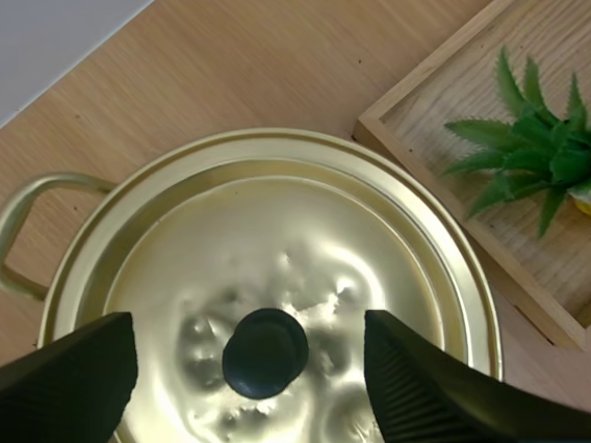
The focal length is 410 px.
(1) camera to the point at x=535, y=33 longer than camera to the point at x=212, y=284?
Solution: Yes
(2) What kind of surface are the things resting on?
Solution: A light brown wood-look surface
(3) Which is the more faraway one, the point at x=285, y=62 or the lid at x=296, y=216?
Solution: The point at x=285, y=62
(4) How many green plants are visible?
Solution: One
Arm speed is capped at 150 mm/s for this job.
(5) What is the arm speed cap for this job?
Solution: 150 mm/s
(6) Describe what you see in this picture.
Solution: A gold-coloured metal pot with a dented lid sits between two dark gripper fingers, with a green spiky plant in a wooden tray nearby.
